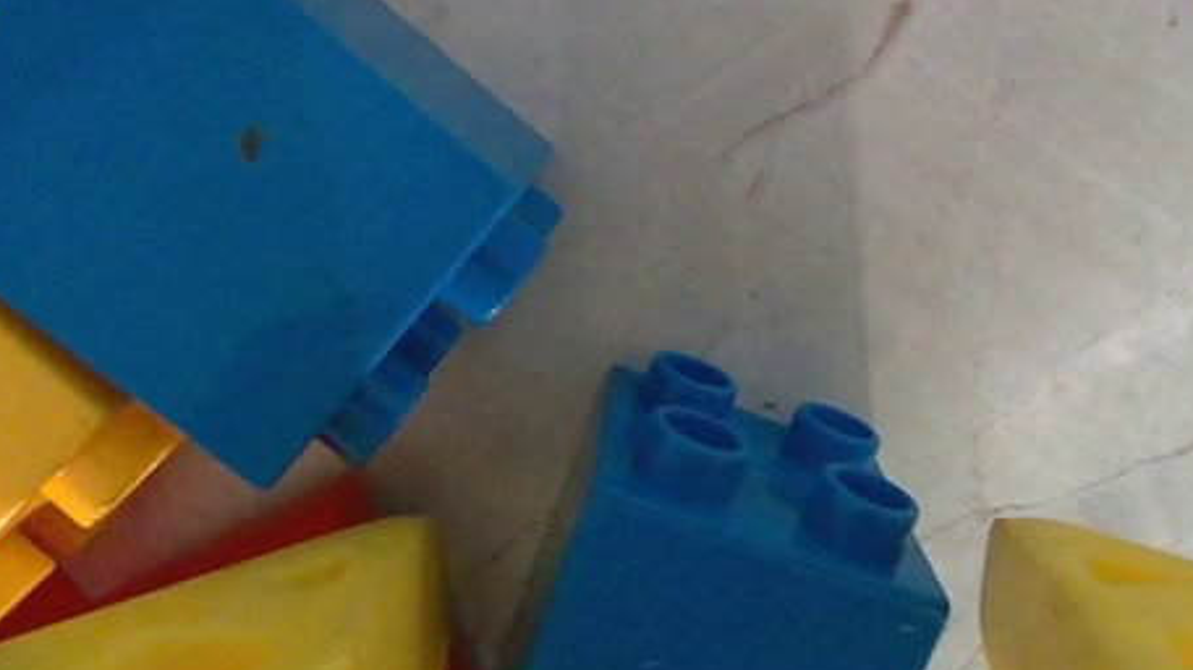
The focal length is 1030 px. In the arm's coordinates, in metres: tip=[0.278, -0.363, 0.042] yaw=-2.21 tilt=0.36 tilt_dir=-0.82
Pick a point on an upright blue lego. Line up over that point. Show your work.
Upright blue lego: at (723, 655)
Going straight down, the gripper lands at: (715, 575)
Error right in the picture ≈ 0.000 m
Error up in the picture ≈ -0.001 m
Picture right, in the arm's axes = (cos(yaw), sin(yaw)) = (cos(-2.21), sin(-2.21)) = (-0.597, -0.803)
Picture up, in the arm's axes = (-sin(yaw), cos(yaw)) = (0.803, -0.597)
Move = error right × picture right + error up × picture up = 0.000 × (-0.597, -0.803) + (-0.001) × (0.803, -0.597) = (-0.001, 0.001) m
Target = tip + move = (0.278, -0.363) + (-0.001, 0.001) = (0.277, -0.362) m
Length of the move = √((-0.001)² + 0.001²) = 0.001 m
Lined up before moving (within 0.02 m)? 0.001 < 0.02, so yes
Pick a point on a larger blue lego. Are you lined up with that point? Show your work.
Larger blue lego: at (200, 184)
Going straight down, the gripper lands at: (715, 575)
Error right in the picture ≈ -0.040 m
Error up in the picture ≈ 0.037 m
Picture right, in the arm's axes = (cos(yaw), sin(yaw)) = (cos(-2.21), sin(-2.21)) = (-0.597, -0.803)
Picture up, in the arm's axes = (-sin(yaw), cos(yaw)) = (0.803, -0.597)
Move = error right × picture right + error up × picture up = -0.040 × (-0.597, -0.803) + 0.037 × (0.803, -0.597) = (0.054, 0.010) m
Target = tip + move = (0.278, -0.363) + (0.054, 0.010) = (0.332, -0.353) m
Length of the move = √(0.054² + 0.010²) = 0.055 m
Lined up (within 0.02 m)? 0.055 ≥ 0.02, so no
